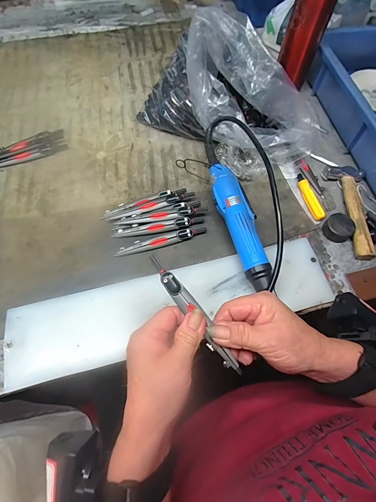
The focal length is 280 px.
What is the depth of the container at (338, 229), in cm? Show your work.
Edges: (321, 227), (355, 227)
Actual size across the line of sight ≈ 4.9 cm
Apparent size = 355 - 321 = 34 px
Depth = focal length · actual size / apparent size = 280 · 4.9 / 34 = 40.4 cm
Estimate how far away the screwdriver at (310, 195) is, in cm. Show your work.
Edges: (297, 175), (322, 220)
Actual size across the line of sight ≈ 7.9 cm
Apparent size = √((322 - 297)² + (220 - 175)²) = 51 px
Depth = focal length · actual size / apparent size = 280 · 7.9 / 51 = 43.4 cm
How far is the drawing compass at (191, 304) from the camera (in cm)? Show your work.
Edges: (150, 255), (242, 373)
Actual size across the line of sight ≈ 13.7 cm
Apparent size = √((242 - 150)² + (373 - 255)²) = 150 px
Depth = focal length · actual size / apparent size = 280 · 13.7 / 150 = 25.6 cm
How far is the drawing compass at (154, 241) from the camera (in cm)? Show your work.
Edges: (113, 255), (207, 229)
Actual size across the line of sight ≈ 13.5 cm
Apparent size = √((207 - 113)² + (255 - 229)²) = 98 px
Depth = focal length · actual size / apparent size = 280 · 13.5 / 98 = 38.6 cm
